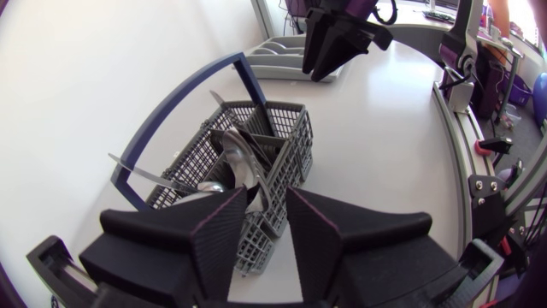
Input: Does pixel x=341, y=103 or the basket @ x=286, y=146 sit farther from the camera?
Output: pixel x=341, y=103
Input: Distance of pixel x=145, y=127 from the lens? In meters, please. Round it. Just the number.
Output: 0.14
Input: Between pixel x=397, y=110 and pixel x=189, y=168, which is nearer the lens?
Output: pixel x=189, y=168
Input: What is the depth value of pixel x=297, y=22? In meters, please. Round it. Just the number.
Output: 1.24
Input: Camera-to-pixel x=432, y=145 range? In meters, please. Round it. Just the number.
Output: 0.26
